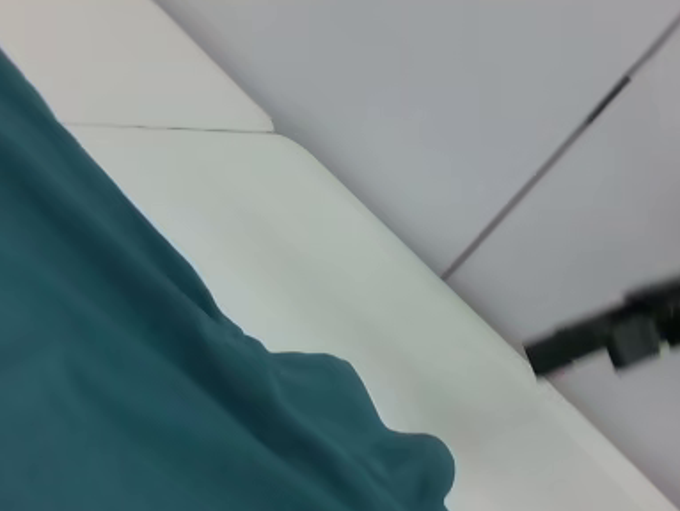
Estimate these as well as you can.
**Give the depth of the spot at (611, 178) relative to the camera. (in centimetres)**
81.1 centimetres.

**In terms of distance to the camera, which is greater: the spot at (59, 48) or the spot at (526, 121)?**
The spot at (526, 121).

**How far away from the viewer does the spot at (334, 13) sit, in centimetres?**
88.3 centimetres.

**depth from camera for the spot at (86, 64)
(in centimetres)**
72.5 centimetres.

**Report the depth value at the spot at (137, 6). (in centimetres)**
90.8 centimetres.

